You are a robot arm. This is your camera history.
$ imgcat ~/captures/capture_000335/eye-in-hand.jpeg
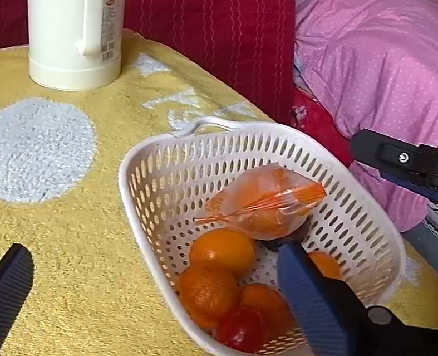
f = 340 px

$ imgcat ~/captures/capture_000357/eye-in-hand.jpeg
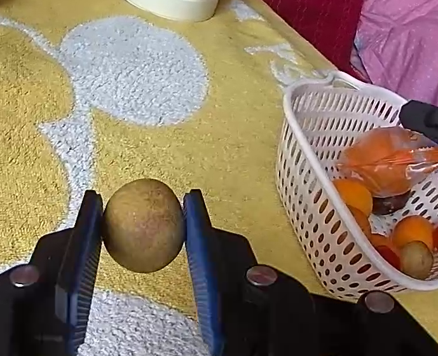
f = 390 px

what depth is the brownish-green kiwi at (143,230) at 4.4 inches
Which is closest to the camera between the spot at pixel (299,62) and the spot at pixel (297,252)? the spot at pixel (297,252)
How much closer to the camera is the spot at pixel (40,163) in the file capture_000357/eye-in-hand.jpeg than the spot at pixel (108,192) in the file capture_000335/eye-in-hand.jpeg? 2.0 inches
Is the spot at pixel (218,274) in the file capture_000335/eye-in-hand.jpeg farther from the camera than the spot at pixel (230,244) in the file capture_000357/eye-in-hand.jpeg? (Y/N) Y
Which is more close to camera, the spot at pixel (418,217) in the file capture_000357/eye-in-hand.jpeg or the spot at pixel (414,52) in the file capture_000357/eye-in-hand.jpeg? the spot at pixel (418,217) in the file capture_000357/eye-in-hand.jpeg
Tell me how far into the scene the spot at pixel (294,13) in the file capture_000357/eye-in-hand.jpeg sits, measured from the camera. 42.2 inches
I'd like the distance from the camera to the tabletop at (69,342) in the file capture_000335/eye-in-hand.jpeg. 7.0 inches
